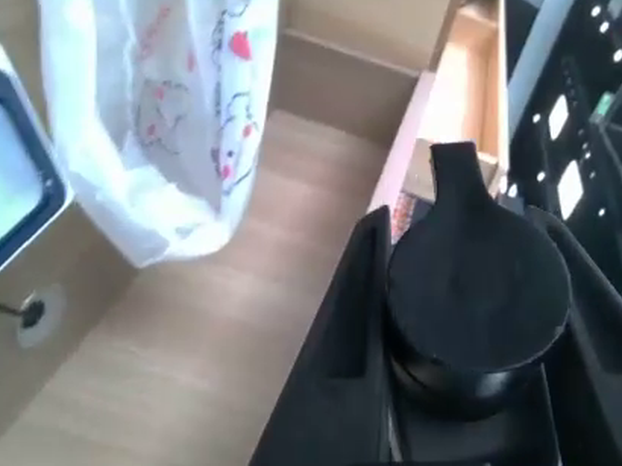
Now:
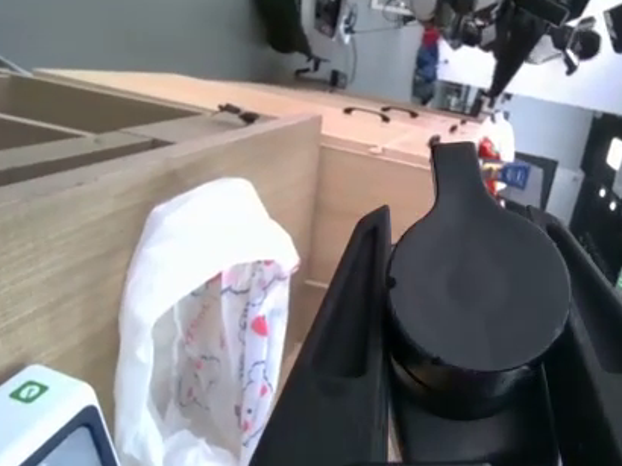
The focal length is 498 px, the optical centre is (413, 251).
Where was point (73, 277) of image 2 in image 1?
out of view
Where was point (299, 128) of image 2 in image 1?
out of view
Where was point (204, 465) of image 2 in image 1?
[177, 212]
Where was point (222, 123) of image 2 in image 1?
out of view
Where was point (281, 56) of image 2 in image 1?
out of view
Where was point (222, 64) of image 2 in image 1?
out of view
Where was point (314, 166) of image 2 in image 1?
out of view
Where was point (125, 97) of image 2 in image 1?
out of view
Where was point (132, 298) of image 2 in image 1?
out of view
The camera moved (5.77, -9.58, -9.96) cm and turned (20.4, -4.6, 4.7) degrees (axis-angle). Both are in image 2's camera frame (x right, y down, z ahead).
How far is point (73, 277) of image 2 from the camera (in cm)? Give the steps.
Match in image 1: out of view, so can't triangulate
Estimated depth ≈ 39.7 cm
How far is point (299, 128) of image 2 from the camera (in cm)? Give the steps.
Match in image 1: out of view, so can't triangulate
Estimated depth ≈ 77.8 cm
